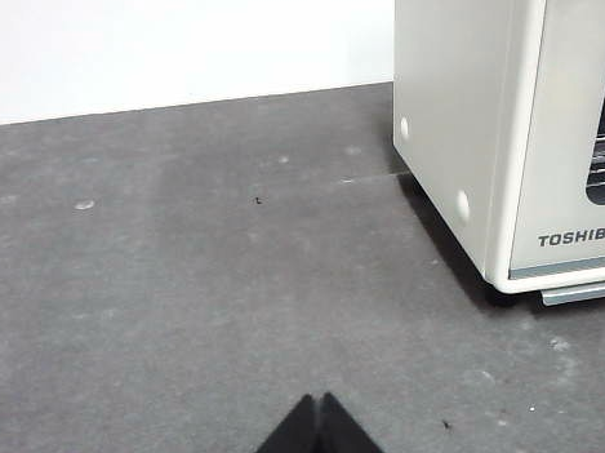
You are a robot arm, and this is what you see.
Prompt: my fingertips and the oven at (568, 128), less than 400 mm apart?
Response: Yep

